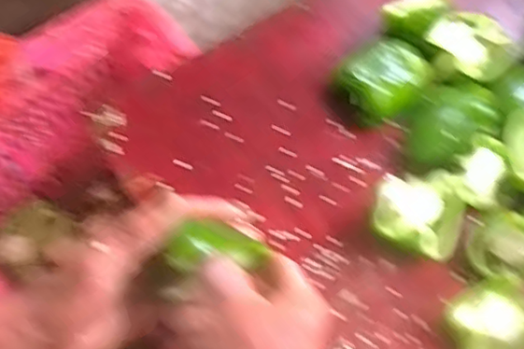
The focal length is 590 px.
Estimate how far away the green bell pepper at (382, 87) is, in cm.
61.1
